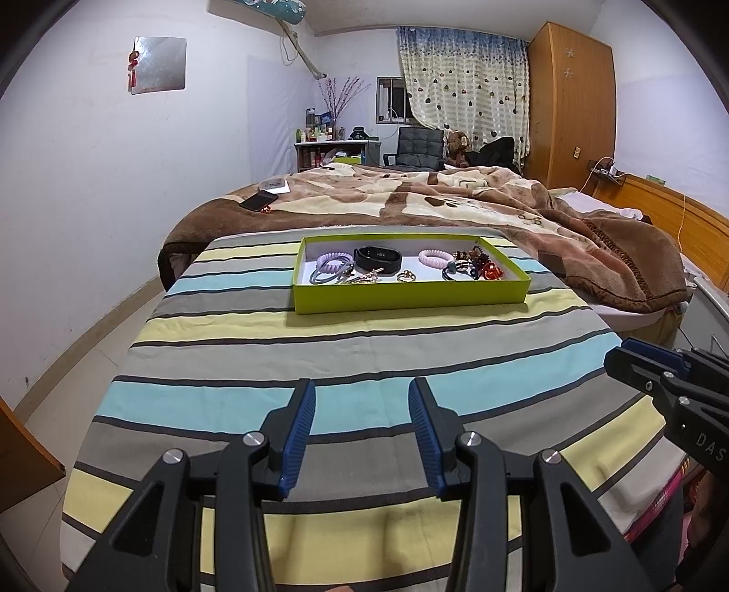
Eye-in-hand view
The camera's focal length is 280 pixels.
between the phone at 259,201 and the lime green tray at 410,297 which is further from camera The phone.
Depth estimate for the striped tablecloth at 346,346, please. 0.247 m.
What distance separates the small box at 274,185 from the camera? 0.996 m.
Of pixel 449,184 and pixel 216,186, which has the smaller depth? Pixel 449,184.
